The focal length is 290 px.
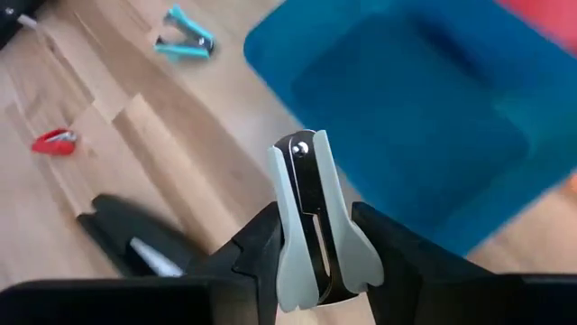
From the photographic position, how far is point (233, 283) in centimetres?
4.5

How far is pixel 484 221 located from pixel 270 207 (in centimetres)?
12.5

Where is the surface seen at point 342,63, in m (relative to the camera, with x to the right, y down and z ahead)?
(0.040, -0.084, 0.246)

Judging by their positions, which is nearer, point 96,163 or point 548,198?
point 548,198

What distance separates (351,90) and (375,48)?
4.1 cm

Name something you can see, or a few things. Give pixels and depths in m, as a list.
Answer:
- pale staple remover (314, 225): 0.094 m

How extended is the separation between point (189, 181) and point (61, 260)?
164 millimetres

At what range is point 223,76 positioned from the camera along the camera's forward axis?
11.00 inches

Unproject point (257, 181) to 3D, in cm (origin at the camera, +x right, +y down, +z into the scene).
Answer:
(-3.2, 1.6, 25.0)

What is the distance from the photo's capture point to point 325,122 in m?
0.241

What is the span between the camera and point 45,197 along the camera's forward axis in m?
0.315

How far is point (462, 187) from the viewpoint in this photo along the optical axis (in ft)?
0.670

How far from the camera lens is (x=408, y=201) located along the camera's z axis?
0.213 meters

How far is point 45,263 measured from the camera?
29.8 cm

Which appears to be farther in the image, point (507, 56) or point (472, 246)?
point (507, 56)

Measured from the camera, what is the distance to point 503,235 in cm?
19.4

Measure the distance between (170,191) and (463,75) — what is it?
0.265 metres

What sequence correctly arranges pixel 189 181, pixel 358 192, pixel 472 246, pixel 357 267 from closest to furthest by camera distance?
pixel 357 267 → pixel 472 246 → pixel 358 192 → pixel 189 181
